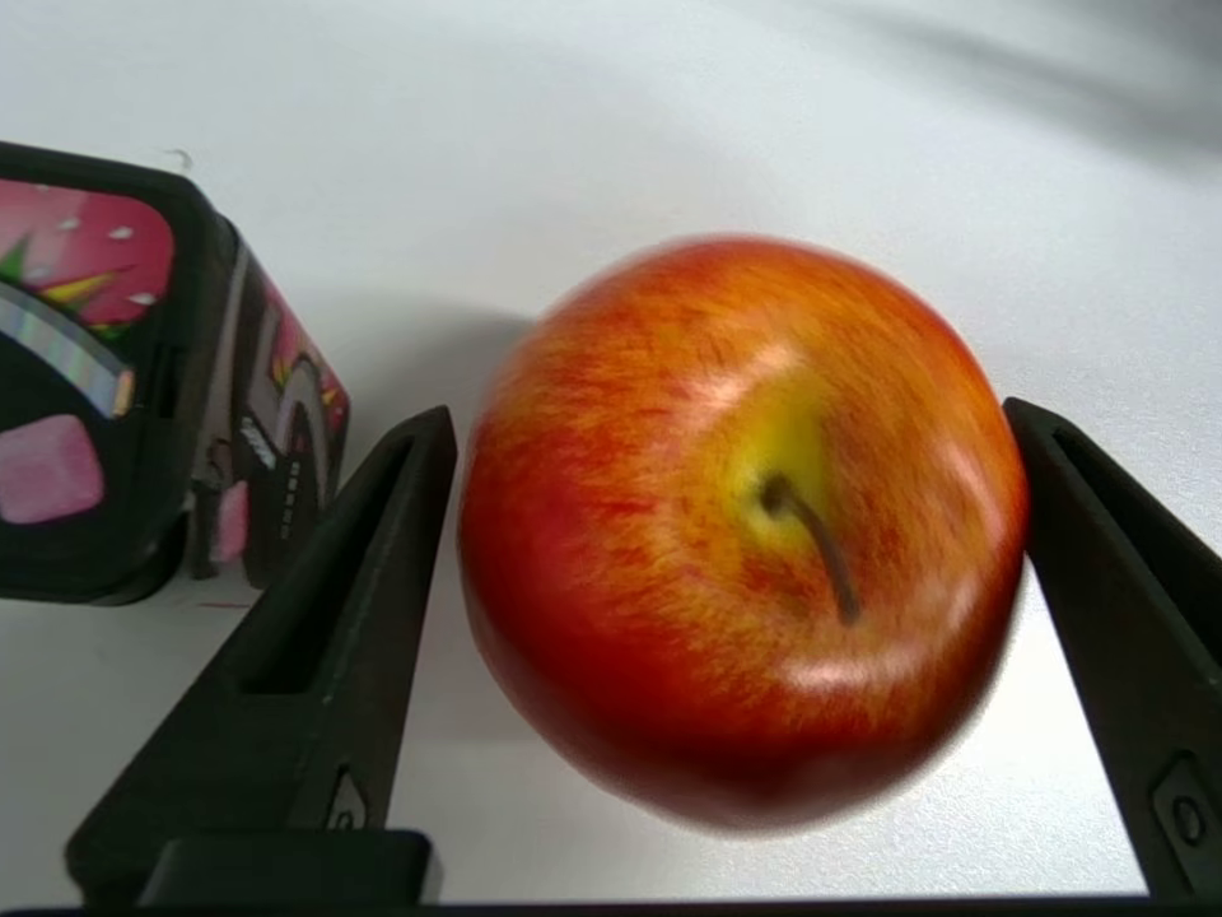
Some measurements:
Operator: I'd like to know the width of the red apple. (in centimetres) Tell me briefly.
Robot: I'd put it at 6.5 cm.
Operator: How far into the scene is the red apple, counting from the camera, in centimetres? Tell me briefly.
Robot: Around 9.3 cm.
